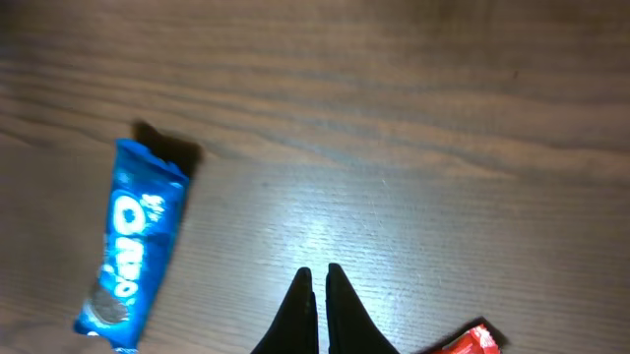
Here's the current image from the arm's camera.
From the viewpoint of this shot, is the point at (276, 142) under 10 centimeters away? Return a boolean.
False
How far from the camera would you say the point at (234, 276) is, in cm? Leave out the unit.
26
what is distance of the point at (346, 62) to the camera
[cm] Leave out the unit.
20
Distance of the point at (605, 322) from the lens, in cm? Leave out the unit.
21
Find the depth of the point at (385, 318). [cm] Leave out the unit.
24
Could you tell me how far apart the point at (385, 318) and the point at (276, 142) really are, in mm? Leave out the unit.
154
